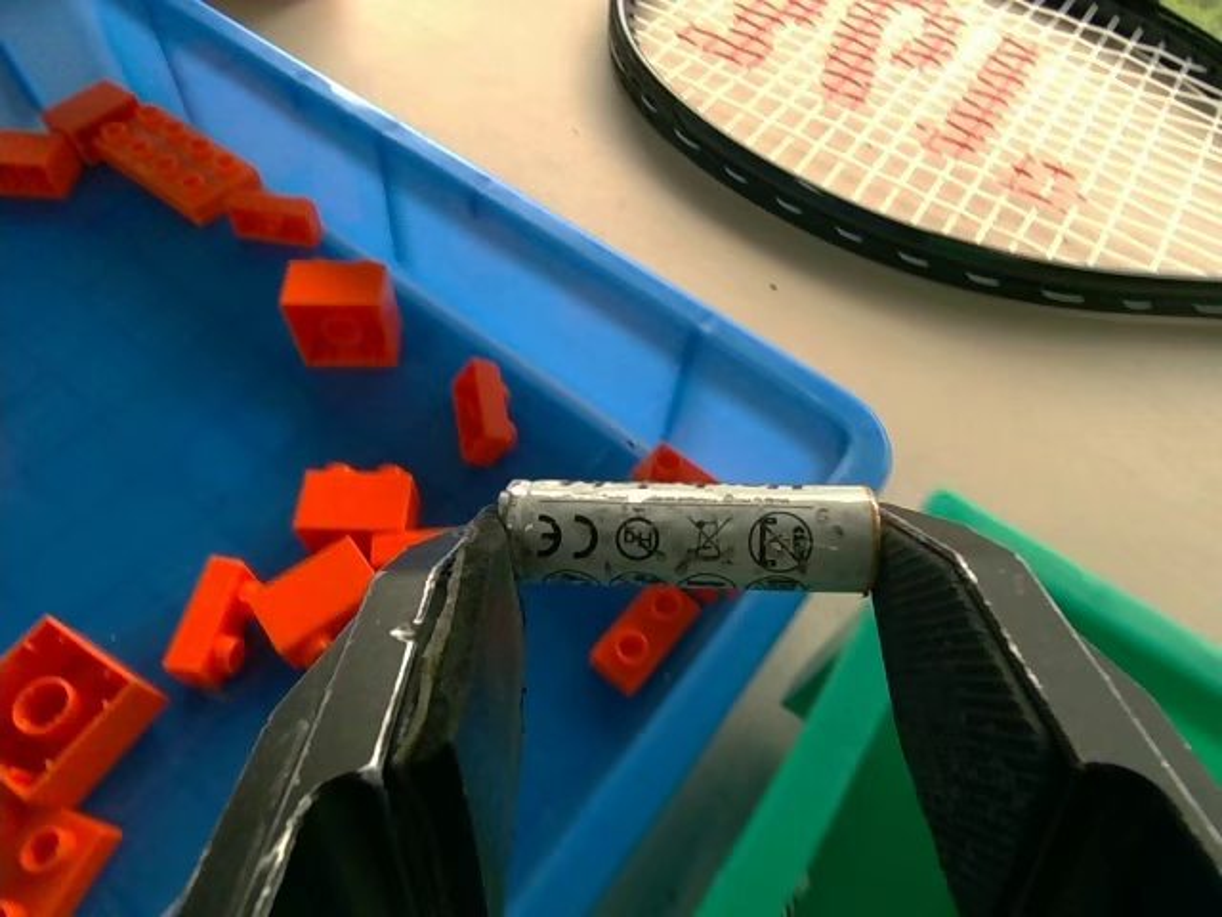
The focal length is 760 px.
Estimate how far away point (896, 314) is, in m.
0.277
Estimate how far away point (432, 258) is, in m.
0.239
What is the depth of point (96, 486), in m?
0.215
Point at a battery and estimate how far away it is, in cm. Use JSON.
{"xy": [688, 535], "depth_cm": 9.6}
